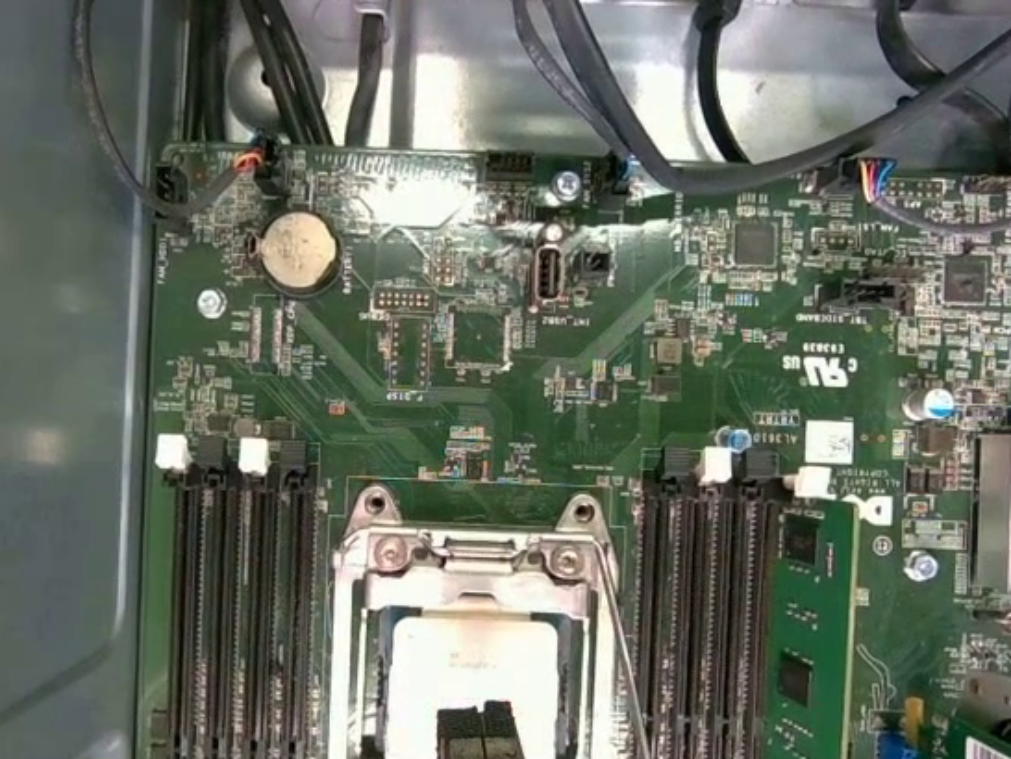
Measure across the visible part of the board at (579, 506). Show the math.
True span ~ 22.3 cm
Opposite edges: (146, 504), (972, 509)
Span in the image = sqrt((972 - 146)**2 + (509 - 504)**2) = 826 px
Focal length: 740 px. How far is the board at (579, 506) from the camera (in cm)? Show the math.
Distance = focal length * true span / span in the image = 740 * 22.3 / 826 = 20.0 cm
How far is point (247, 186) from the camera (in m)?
0.20
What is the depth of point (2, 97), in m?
0.13
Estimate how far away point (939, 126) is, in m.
0.21
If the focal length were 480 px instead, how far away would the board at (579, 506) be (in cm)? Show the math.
Distance = focal length * true span / span in the image = 480 * 22.3 / 826 = 13.0 cm
